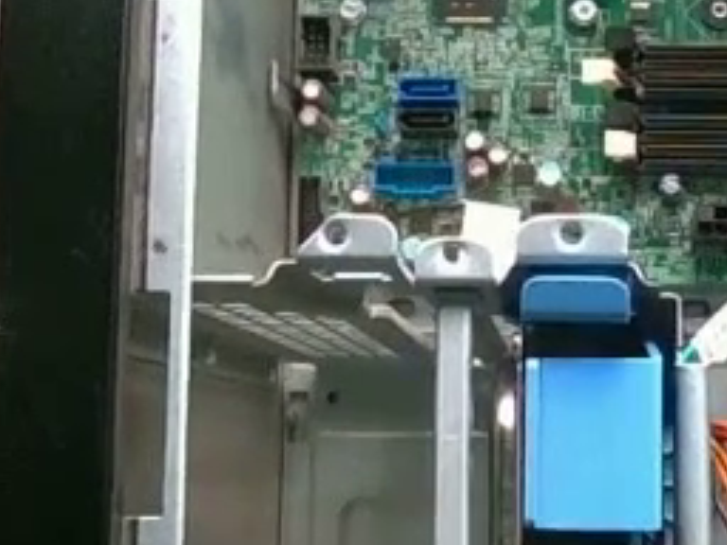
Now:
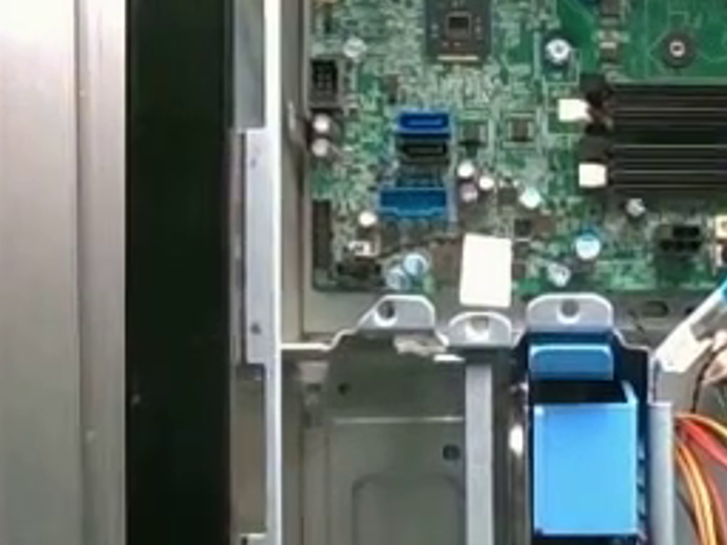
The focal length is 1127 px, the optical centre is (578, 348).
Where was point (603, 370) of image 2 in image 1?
[617, 310]
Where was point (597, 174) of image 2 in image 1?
[626, 143]
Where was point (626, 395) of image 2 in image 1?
[648, 352]
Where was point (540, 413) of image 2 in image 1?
[535, 367]
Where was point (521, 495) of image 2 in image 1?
[510, 479]
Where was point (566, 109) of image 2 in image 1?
[590, 71]
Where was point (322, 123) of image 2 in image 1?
[312, 89]
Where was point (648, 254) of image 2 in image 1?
[686, 241]
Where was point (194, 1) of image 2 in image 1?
out of view
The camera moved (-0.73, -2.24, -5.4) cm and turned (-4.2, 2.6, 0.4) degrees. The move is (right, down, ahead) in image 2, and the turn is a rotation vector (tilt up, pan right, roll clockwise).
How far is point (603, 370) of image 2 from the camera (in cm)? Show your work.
Match in image 1: (617, 310)
Lens distortion: small
With the camera's turn undone = (617, 310) rotated by (4.2, -2.6, -0.4) degrees = (565, 227)
Parallax in y = 227 - 370 = -143 px
Pixels from centre = 227 - 348 = -121 px
Depth = (focal length * move down - pixels from centre * move ahead) / parallax = (1127 * (-2.24) - (-121) * (-5.4)) / (-143) = (-2524.48 - 653.4) / (-143) = -3177.88 / (-143) = 22.2 cm
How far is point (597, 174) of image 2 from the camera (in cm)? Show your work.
Match in image 1: (626, 143)
Lens distortion: small
With the camera's turn undone = (626, 143) rotated by (4.2, -2.6, -0.4) degrees = (573, 56)
Parallax in y = 56 - 174 = -118 px
Pixels from centre = 56 - 348 = -292 px
Depth = (focal length * move down - pixels from centre * move ahead) / parallax = (1127 * (-2.24) - (-292) * (-5.4)) / (-118) = (-2524.48 - 1576.8) / (-118) = -4101.28 / (-118) = 34.8 cm
